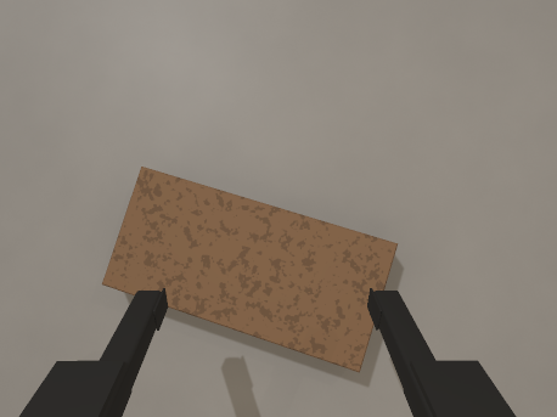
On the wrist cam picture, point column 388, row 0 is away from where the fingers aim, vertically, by 0.12 meters up.
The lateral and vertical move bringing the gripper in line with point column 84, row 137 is 0.11 meters to the left and 0.04 meters up.
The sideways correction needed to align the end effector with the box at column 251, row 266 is 0.01 meters to the left.
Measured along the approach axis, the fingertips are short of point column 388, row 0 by 0.13 meters.
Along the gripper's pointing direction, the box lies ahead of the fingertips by 0.04 meters.
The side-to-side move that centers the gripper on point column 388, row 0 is 0.07 meters to the right.
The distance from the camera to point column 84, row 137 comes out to 0.22 meters.
